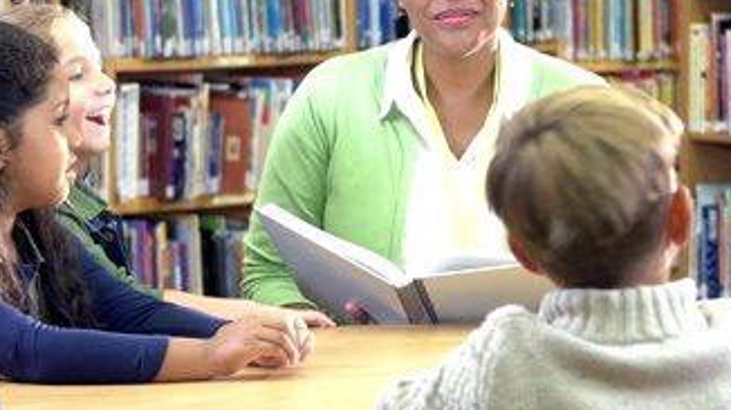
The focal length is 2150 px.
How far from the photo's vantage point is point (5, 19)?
2.97m

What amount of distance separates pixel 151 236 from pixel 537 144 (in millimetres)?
3768

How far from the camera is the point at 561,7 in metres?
6.40

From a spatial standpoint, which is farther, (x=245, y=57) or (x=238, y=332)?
(x=245, y=57)

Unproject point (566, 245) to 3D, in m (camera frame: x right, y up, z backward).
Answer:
(0.17, -0.03, -1.83)

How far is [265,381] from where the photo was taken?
2457 mm

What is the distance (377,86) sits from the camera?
341cm

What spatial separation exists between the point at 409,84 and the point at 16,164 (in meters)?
1.00

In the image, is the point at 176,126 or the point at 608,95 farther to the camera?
the point at 176,126

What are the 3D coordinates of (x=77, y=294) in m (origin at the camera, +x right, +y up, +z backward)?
(-0.36, -0.11, -2.73)

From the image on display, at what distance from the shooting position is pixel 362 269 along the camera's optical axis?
9.07 ft

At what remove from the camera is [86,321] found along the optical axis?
108 inches

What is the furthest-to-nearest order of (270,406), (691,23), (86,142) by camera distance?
(691,23), (86,142), (270,406)

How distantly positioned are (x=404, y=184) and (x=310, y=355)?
2.51ft

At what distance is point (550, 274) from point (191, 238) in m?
3.79

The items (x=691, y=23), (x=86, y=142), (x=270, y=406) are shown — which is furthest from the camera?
(x=691, y=23)

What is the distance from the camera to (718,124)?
513 centimetres

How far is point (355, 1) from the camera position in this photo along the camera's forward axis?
19.3 feet

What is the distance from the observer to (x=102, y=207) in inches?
122

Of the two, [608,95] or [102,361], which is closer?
[608,95]

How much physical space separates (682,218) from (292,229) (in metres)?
1.00

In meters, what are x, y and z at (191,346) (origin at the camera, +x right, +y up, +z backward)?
(-0.20, -0.16, -2.47)

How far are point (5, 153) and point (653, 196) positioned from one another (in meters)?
0.96
